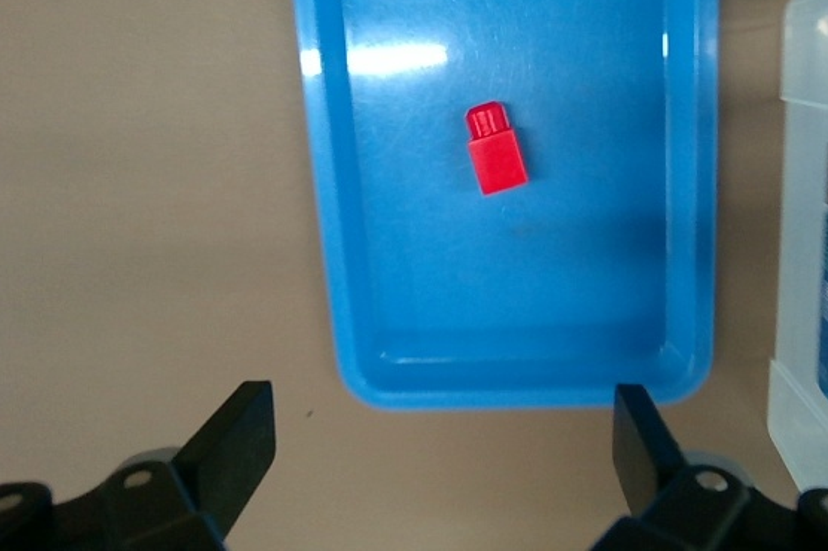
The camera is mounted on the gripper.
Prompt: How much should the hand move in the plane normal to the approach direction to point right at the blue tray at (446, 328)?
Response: left by 1.5cm, down by 5.7cm

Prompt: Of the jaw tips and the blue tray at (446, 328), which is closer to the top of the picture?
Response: the blue tray at (446, 328)

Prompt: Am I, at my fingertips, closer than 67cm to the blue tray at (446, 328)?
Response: yep

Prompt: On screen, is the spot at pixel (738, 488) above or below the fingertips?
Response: below

